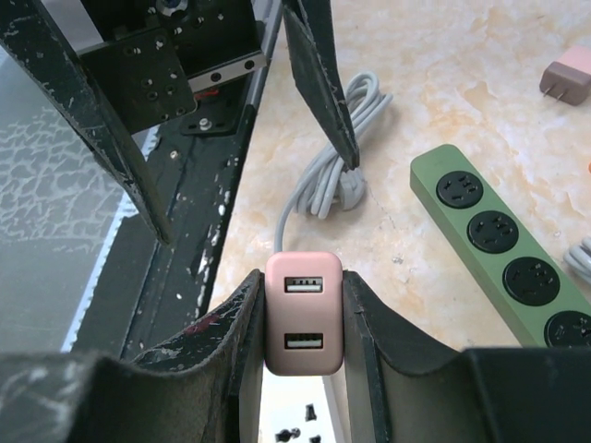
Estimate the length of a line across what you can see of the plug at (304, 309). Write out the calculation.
Actual size ≈ 3.9 cm
Edges: (304, 252), (304, 375)
Size in pixels = 375 - 252 = 123 px
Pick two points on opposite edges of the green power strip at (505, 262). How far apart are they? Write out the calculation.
Actual size ≈ 5.1 cm
Edges: (479, 284), (534, 239)
Size in pixels = √((534 - 479)² + (284 - 239)²) = 71 px
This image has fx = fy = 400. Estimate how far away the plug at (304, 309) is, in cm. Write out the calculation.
Depth = focal length × actual size / size in pixels = 400 × 3.9 / 123 = 12.7 cm
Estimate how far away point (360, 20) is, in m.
0.507
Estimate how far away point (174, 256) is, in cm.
38.8
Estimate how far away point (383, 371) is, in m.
0.062
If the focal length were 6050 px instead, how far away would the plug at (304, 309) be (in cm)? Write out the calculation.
Depth = focal length × actual size / size in pixels = 6050 × 3.9 / 123 = 191.8 cm
